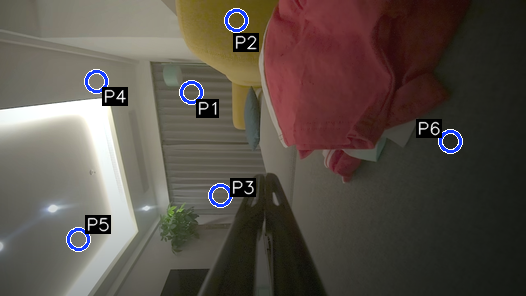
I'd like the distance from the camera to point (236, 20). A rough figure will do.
0.5 meters
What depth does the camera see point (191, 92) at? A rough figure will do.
3.7 meters
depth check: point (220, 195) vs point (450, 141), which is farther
point (220, 195)
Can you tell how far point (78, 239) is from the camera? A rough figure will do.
2.3 meters
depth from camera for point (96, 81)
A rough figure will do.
2.6 meters
